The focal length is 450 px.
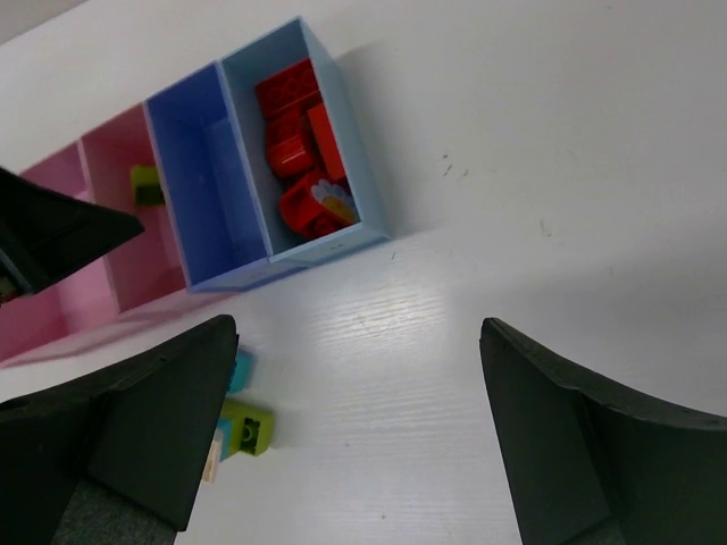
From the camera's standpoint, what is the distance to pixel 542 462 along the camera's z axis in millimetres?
93

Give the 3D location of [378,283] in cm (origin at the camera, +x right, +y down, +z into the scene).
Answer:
(0.4, 1.2, 36.7)

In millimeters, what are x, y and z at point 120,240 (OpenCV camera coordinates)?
(-172, -20, 302)

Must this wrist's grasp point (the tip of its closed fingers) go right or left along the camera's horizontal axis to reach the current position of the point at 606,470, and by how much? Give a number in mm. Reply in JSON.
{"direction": "right", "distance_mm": 42}

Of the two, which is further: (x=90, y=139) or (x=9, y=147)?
(x=9, y=147)

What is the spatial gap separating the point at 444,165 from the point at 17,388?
517 millimetres

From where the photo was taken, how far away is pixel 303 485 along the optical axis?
37.8 cm

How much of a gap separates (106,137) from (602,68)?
0.41m

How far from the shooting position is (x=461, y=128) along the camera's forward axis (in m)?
0.35

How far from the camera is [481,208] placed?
345 millimetres

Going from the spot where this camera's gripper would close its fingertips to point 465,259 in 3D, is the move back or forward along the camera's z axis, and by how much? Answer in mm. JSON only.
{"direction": "forward", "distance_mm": 198}

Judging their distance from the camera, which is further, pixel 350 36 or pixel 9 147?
pixel 9 147

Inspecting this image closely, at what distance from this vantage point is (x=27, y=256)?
0.24m

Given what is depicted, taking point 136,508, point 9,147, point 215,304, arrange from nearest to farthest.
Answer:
point 136,508, point 215,304, point 9,147

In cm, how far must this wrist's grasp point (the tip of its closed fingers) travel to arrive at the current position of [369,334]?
22.0

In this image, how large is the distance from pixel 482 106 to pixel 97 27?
16.75 inches

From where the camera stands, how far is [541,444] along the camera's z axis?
0.09 m

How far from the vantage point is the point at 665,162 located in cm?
30.8

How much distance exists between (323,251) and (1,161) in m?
0.45

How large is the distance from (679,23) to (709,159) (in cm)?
10.0

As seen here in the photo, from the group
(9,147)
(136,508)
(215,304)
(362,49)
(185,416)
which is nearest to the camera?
(136,508)

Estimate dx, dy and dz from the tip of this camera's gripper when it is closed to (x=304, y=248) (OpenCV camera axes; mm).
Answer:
(-41, -34, 159)

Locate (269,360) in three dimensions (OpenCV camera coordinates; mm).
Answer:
(-92, 81, 394)

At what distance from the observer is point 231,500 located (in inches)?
15.70

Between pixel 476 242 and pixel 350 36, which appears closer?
pixel 476 242

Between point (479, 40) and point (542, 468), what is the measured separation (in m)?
0.35

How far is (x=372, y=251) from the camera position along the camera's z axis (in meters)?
0.37
